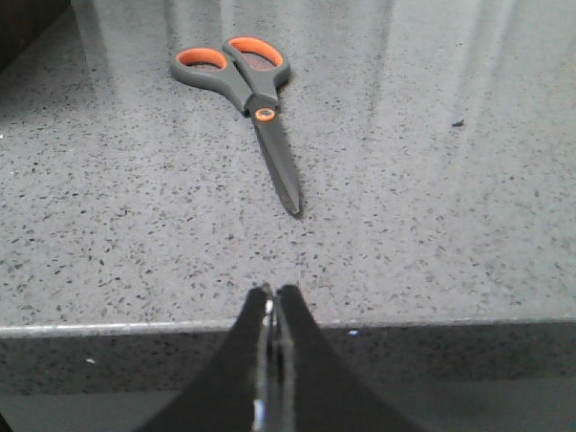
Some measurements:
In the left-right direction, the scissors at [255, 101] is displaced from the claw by 0.009 meters to the left.
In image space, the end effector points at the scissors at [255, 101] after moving up.
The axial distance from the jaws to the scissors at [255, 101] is 0.182 meters.
